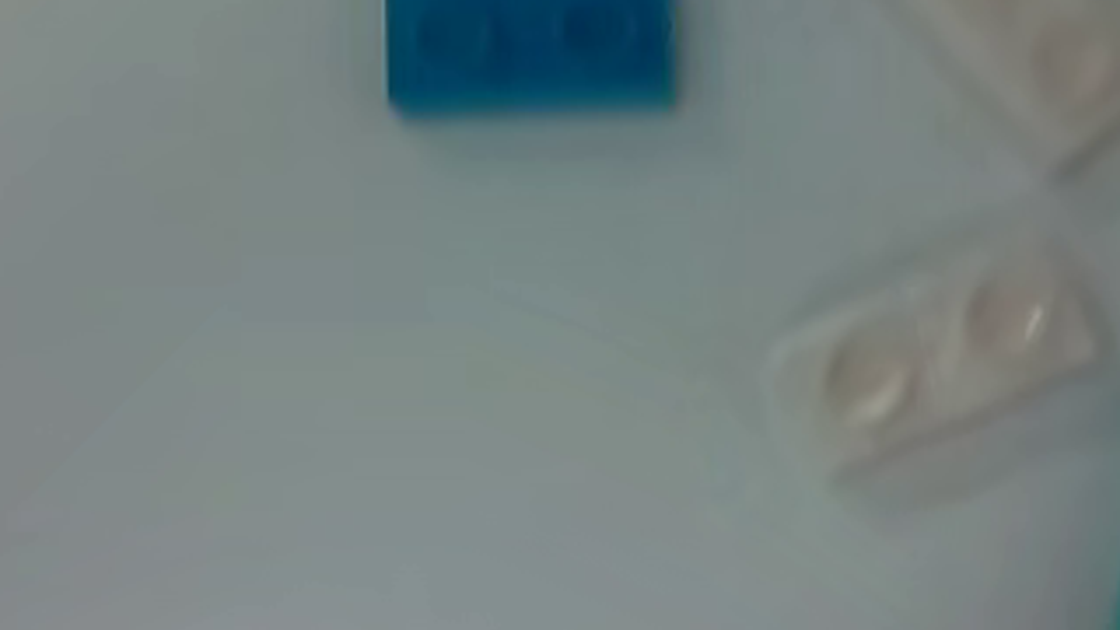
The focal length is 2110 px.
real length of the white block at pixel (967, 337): 3.4 centimeters.
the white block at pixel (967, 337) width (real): 1.6 centimeters.
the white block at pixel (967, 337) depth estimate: 21.9 centimeters.
